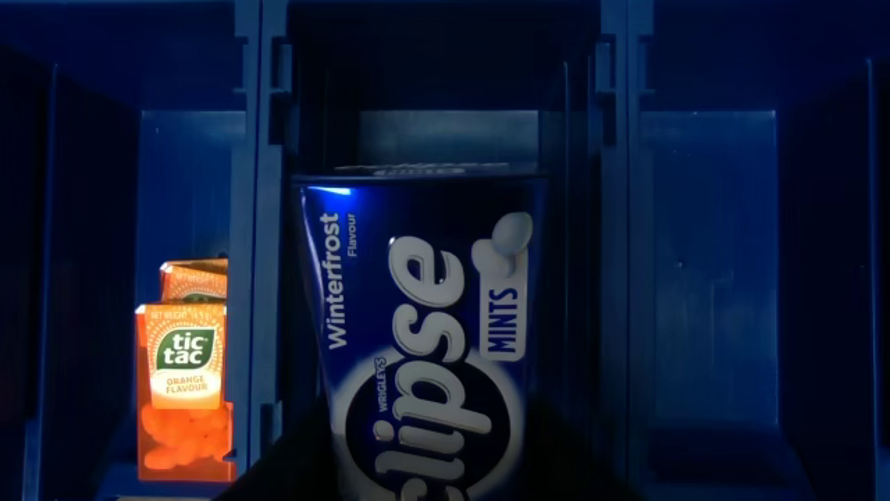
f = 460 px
- Sideways adjustment for the blue mint pack at (422, 231) in cm?
- left 0.3 centimetres
- In the camera on the hand, the blue mint pack at (422, 231) is how much up or down from the gripper center line in cm?
- up 4.6 centimetres
- How far away does the blue mint pack at (422, 231) sit from the point where this was shot in cm?
- roughly 6.4 centimetres
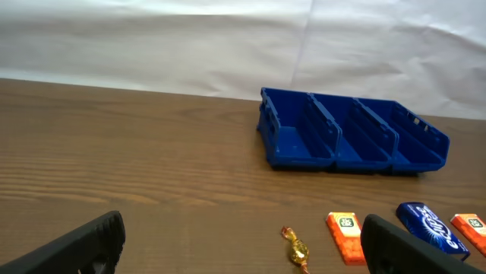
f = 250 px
- Sideways adjustment for the orange box at (343, 224) in cm?
- right 12.2 centimetres
- How far away does the orange box at (343, 224) sit from the point where this was shot in cm?
- roughly 30.5 centimetres
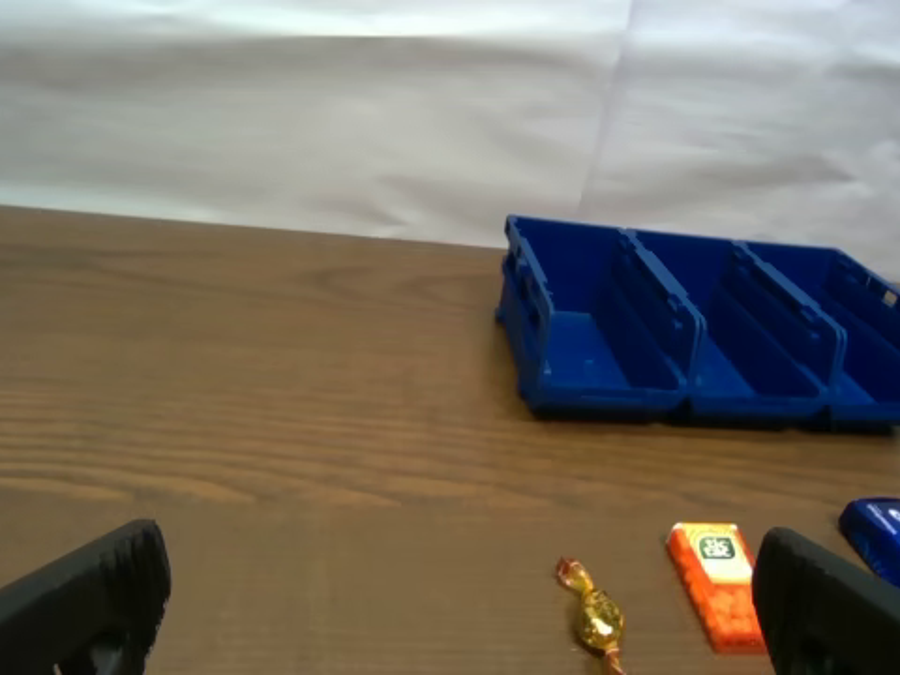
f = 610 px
- Sideways adjustment for the orange box at (709, 552) in cm?
- right 12.1 centimetres
- How far away does the orange box at (709, 552) sit from the point where this was shot in cm?
- roughly 30.5 centimetres
